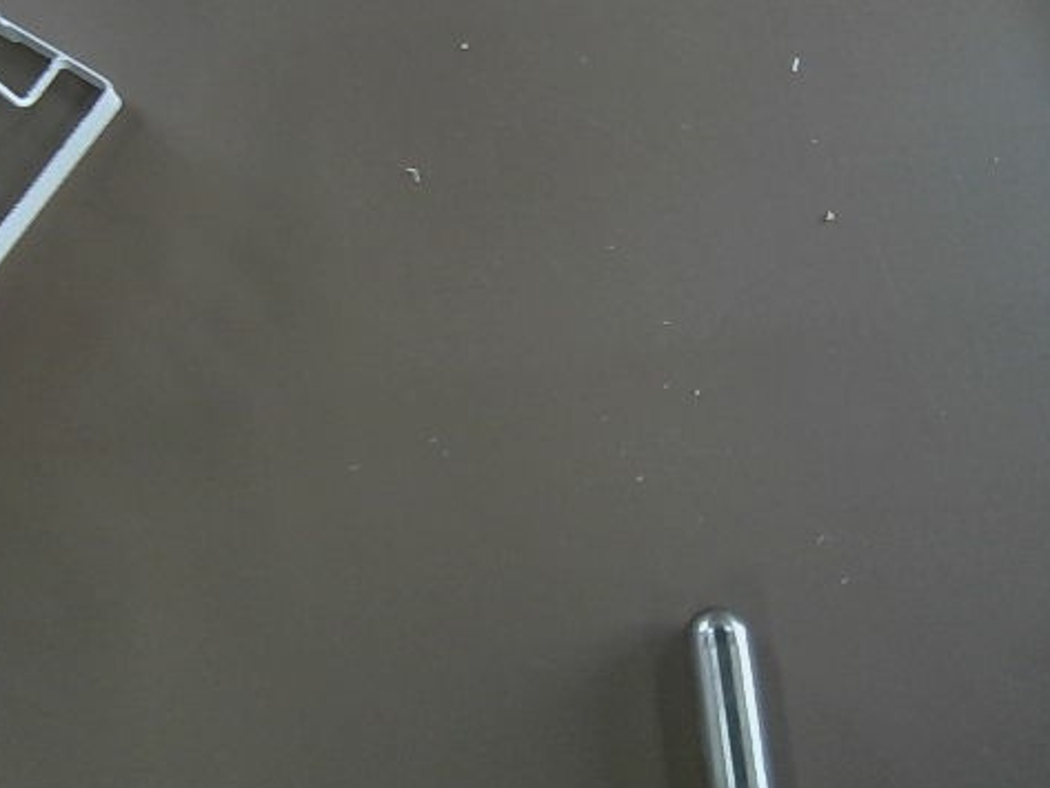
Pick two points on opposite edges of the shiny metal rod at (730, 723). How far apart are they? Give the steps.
Real size ~ 2.1 cm
Opposite edges: (702, 727), (759, 719)
Size in the image = sqrt((759 - 702)**2 + (727 - 719)**2) = 58 px
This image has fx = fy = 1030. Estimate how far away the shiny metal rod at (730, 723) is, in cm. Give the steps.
Distance = focal length * real size / size in the image = 1030 * 2.1 / 58 = 37.3 cm
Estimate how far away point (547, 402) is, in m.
0.415
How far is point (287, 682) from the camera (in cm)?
38.3
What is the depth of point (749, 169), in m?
0.445
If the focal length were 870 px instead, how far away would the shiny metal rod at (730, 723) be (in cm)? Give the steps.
Distance = focal length * real size / size in the image = 870 * 2.1 / 58 = 31.5 cm
